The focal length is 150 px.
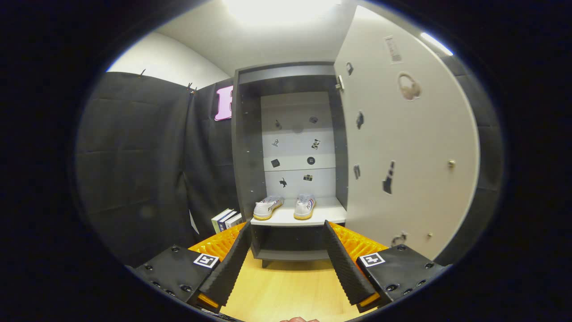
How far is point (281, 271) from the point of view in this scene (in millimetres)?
528

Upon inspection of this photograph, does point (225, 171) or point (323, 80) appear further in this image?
point (225, 171)

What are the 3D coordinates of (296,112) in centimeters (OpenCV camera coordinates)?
(4.0, -36.6, 80.6)

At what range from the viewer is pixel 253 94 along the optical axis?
0.702 meters

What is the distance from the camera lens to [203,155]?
0.908 metres

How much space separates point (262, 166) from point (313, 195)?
1.159 ft

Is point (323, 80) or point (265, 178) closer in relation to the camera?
point (323, 80)

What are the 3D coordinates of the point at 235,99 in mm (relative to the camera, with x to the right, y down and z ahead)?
(-234, -328, 535)

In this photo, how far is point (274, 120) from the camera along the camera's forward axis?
0.822m

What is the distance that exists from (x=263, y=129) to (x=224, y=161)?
1.222ft

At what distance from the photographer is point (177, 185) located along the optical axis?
2.698ft

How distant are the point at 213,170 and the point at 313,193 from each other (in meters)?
0.688

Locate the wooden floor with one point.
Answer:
(286, 286)

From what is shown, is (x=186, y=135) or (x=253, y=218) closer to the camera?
(x=253, y=218)

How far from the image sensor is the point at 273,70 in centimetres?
53.4

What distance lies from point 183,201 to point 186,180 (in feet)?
0.594

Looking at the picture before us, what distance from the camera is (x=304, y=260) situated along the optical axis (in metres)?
0.575

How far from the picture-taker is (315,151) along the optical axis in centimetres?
81.8
